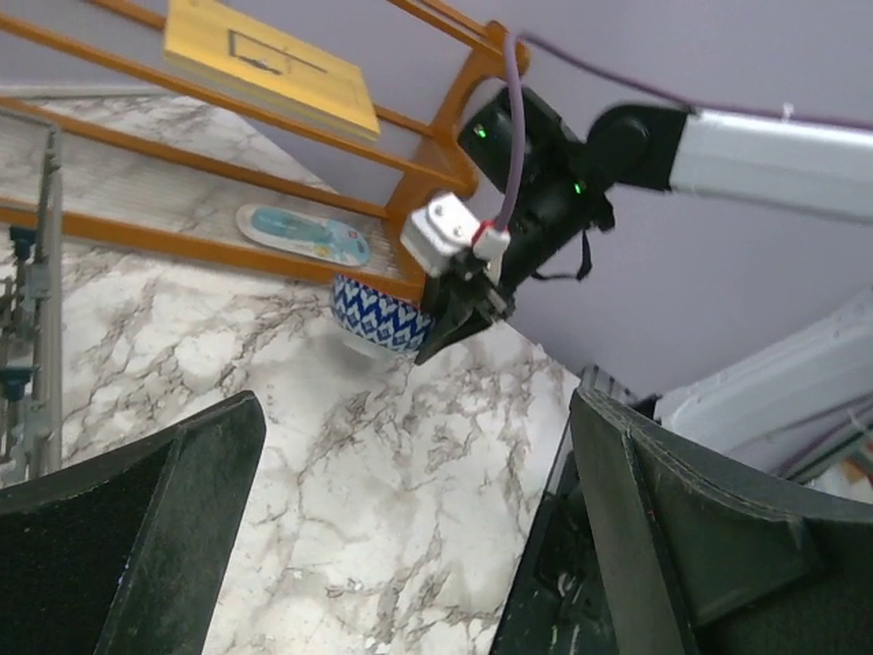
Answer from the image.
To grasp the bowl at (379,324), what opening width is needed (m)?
The physical width of the bowl at (379,324) comes out to 0.085 m.
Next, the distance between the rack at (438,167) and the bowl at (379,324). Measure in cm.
Between the rack at (438,167) and the bowl at (379,324), the distance is 29.0 cm.
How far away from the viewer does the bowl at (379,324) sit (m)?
The distance between the lens and the bowl at (379,324) is 0.451 m.
